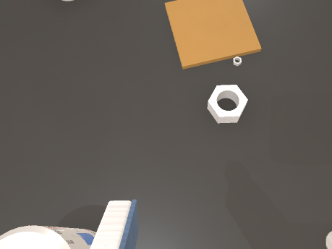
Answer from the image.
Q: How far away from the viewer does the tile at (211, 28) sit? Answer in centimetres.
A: Roughly 38.8 cm.
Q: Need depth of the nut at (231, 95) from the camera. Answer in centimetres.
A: It's about 34.9 cm away.
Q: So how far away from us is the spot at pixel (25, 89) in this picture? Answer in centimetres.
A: I'd say 38.7 cm.
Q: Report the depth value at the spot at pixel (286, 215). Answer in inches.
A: Approximately 12.2 in.
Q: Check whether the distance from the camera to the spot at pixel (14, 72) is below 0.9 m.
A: yes
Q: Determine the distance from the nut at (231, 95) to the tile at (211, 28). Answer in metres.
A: Close to 0.100 m.
